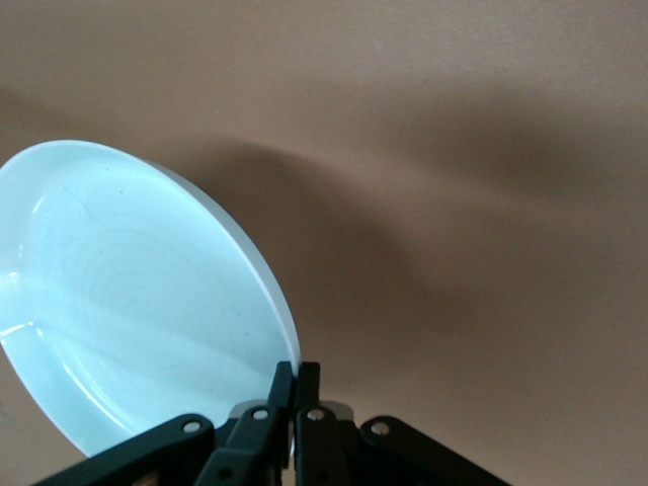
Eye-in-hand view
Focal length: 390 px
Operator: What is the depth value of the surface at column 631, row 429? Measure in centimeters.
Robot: It's 23.6 cm away.
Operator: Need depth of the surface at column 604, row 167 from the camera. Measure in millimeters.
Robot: Estimated at 190 mm.
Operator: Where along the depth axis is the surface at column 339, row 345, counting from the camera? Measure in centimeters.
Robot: The surface at column 339, row 345 sits about 28.5 cm away.
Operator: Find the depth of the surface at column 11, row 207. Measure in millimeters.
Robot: Close to 194 mm.
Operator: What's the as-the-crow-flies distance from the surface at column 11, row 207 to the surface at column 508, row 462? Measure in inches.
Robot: About 13.6 in.
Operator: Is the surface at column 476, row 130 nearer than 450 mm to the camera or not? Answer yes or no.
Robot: Yes.
